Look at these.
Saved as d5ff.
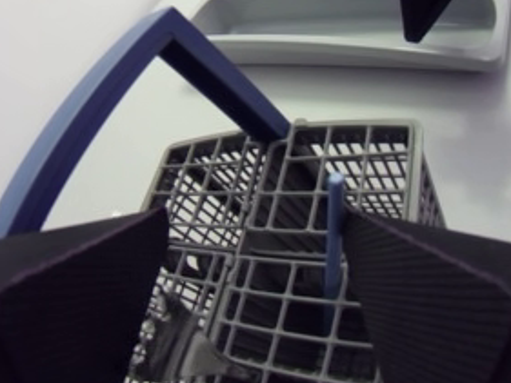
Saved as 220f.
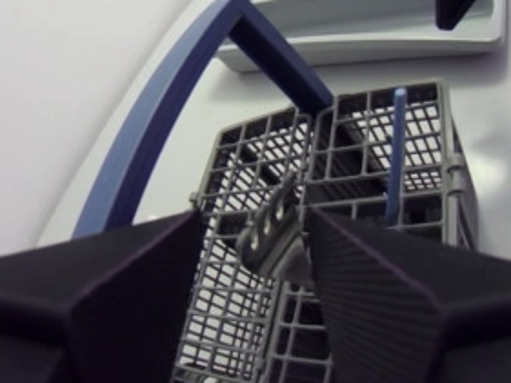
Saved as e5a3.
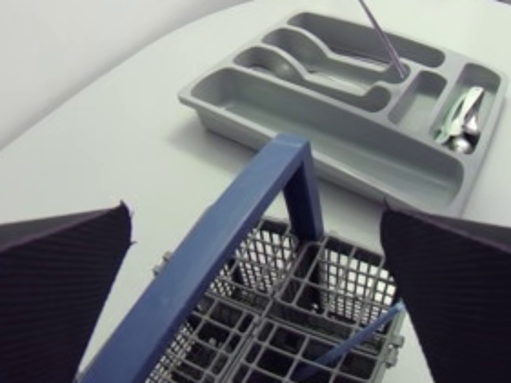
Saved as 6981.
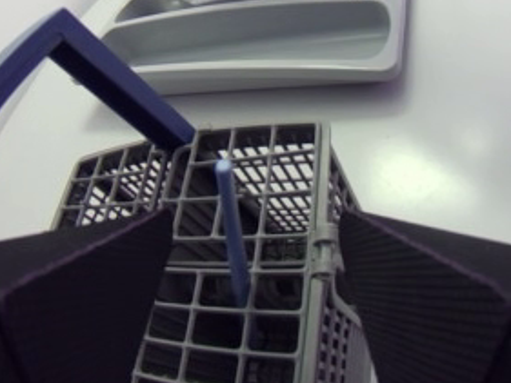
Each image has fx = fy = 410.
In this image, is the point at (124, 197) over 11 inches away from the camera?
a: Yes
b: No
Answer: b
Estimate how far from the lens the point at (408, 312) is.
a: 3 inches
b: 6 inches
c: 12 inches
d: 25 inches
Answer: a
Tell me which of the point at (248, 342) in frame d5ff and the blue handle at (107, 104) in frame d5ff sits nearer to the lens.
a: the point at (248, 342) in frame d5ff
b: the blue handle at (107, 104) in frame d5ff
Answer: b
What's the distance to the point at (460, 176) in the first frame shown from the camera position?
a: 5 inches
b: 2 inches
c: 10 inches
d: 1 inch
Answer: c
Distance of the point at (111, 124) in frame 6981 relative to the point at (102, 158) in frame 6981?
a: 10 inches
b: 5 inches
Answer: a
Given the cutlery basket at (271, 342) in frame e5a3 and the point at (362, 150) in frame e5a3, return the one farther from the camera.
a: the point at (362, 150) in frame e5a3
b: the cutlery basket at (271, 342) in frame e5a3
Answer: a
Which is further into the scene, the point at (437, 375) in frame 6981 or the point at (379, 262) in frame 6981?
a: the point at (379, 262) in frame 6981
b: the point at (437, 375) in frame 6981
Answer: a
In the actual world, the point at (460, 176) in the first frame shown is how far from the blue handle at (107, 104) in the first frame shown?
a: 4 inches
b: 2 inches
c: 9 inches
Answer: c
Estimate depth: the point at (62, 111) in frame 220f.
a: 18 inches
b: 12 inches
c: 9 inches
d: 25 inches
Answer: d
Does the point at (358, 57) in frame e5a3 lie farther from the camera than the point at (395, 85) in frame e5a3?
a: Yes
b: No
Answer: a
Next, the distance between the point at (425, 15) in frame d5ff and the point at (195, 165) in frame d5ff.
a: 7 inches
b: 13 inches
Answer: a
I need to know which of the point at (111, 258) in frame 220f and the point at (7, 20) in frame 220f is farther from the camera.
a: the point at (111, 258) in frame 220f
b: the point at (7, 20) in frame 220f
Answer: b
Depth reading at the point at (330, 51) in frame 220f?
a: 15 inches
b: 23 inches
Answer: a
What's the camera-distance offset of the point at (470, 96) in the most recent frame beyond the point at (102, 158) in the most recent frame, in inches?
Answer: 2 inches
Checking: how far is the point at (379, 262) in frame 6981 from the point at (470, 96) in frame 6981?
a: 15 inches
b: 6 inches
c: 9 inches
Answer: c
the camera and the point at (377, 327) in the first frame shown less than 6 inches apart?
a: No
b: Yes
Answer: b
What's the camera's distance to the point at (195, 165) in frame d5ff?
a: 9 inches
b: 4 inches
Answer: a
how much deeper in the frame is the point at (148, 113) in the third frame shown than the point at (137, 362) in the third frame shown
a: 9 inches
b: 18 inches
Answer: b
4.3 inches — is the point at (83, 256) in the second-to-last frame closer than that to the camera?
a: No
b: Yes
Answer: b
